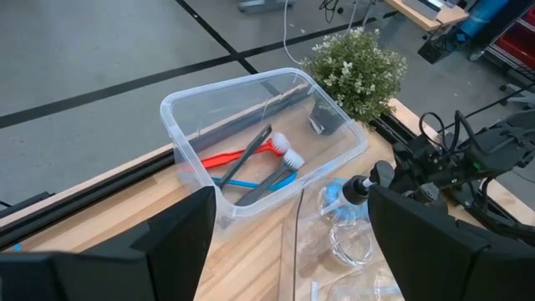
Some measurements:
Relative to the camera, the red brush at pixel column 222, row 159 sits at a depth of 47.0 cm.
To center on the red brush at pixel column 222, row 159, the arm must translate left.
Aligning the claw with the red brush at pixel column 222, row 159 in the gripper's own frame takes 9.3 cm left and 11.5 cm down.
